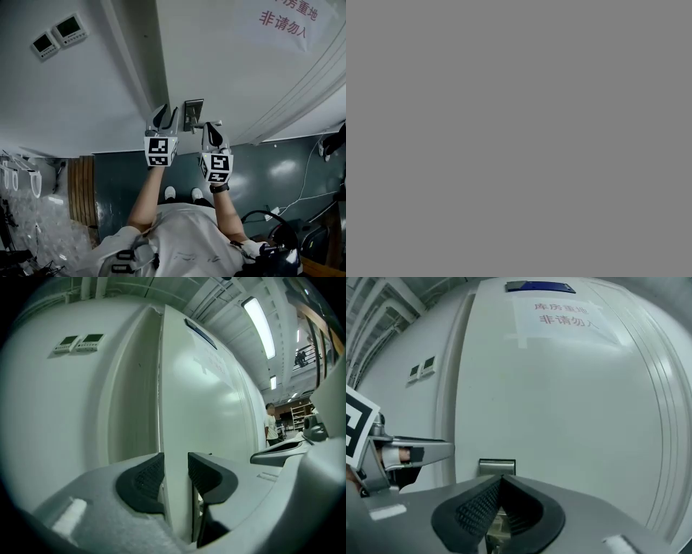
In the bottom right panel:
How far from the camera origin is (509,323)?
247mm

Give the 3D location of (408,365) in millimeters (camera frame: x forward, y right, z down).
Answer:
(370, -570, -280)

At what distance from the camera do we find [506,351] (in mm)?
229

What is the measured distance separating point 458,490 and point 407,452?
0.320 feet

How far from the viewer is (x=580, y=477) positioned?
17.9 centimetres

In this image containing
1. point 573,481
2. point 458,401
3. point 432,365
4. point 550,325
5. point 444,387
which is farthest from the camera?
point 432,365

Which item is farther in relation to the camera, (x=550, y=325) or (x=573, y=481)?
(x=550, y=325)

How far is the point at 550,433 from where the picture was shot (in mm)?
195

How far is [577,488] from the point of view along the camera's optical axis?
0.175 m

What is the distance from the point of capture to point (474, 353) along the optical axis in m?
0.232

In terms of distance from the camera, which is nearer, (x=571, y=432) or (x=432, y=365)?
(x=571, y=432)

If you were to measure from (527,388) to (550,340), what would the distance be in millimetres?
141

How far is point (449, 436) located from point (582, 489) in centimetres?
33.9

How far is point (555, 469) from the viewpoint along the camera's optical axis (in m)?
0.183

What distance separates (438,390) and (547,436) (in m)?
0.340

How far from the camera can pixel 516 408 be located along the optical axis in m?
0.205

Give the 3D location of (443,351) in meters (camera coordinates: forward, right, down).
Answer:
(0.337, -0.292, -0.269)

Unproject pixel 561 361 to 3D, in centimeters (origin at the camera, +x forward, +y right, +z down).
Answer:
(22.0, 9.3, -11.6)

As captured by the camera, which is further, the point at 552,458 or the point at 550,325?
the point at 550,325

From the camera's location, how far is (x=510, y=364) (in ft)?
0.728

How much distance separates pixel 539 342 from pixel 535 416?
176mm

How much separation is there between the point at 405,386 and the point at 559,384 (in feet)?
2.102

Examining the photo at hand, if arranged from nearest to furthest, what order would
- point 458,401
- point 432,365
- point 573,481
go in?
1. point 573,481
2. point 458,401
3. point 432,365
